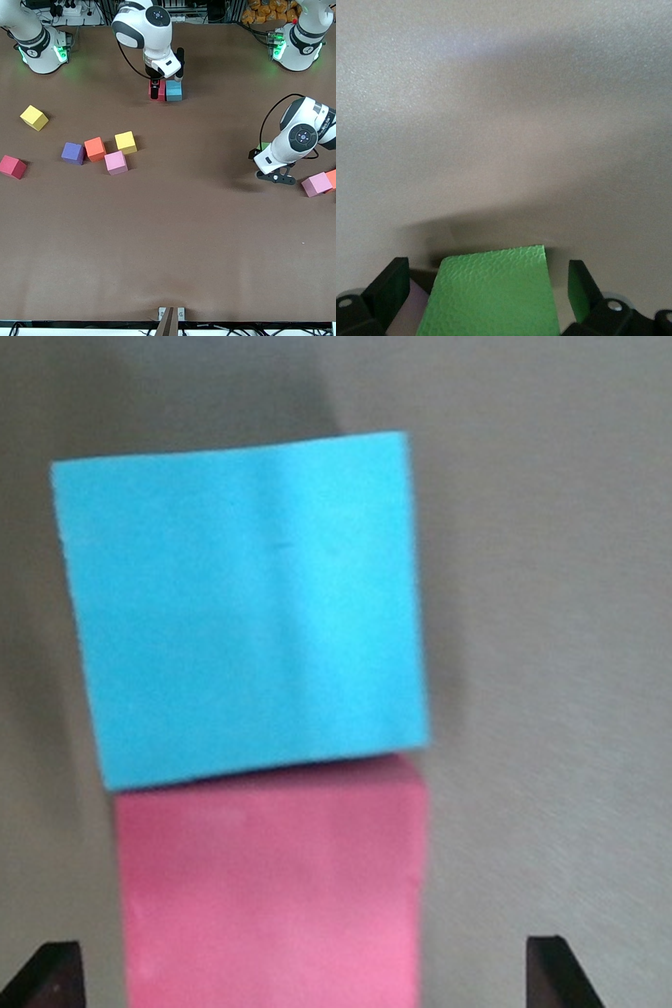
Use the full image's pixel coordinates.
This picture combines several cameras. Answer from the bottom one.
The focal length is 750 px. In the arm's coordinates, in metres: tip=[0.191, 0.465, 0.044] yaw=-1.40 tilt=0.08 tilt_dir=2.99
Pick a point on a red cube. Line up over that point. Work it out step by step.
Red cube: pixel (270, 929)
Spot straight below the gripper: (306, 950)
Error right in the image ≈ -0.005 m
Error up in the image ≈ 0.013 m
Image right, in the arm's axes = (cos(yaw), sin(yaw)) = (cos(-1.40), sin(-1.40)) = (0.170, -0.985)
Image up, in the arm's axes = (-sin(yaw), cos(yaw)) = (0.985, 0.170)
Move = error right · image right + error up · image up = -0.005 · (0.170, -0.985) + 0.013 · (0.985, 0.170) = (0.012, 0.007) m
New position = tip + move = (0.191, 0.465) + (0.012, 0.007) = (0.203, 0.472) m
Length of the move = √(0.012² + 0.007²) = 0.014 m
Lined up to begin with (within 0.02 m)? 0.014 < 0.02, so yes
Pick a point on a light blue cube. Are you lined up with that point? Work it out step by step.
Light blue cube: pixel (245, 606)
Spot straight below the gripper: (306, 950)
Error right in the image ≈ -0.007 m
Error up in the image ≈ 0.076 m
Image right, in the arm's axes = (cos(yaw), sin(yaw)) = (cos(-1.40), sin(-1.40)) = (0.170, -0.985)
Image up, in the arm's axes = (-sin(yaw), cos(yaw)) = (0.985, 0.170)
Move = error right · image right + error up · image up = -0.007 · (0.170, -0.985) + 0.076 · (0.985, 0.170) = (0.074, 0.020) m
New position = tip + move = (0.191, 0.465) + (0.074, 0.020) = (0.265, 0.485) m
Length of the move = √(0.074² + 0.020²) = 0.077 m
Lined up (within 0.02 m)? 0.077 ≥ 0.02, so no
